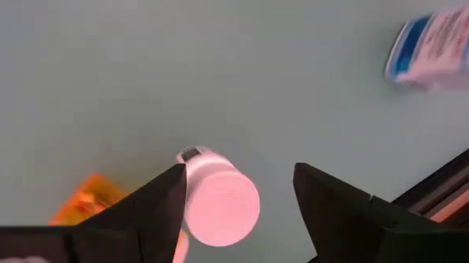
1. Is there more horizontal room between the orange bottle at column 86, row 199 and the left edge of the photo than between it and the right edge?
no
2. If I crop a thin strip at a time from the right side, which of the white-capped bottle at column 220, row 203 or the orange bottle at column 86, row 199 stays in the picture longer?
the orange bottle
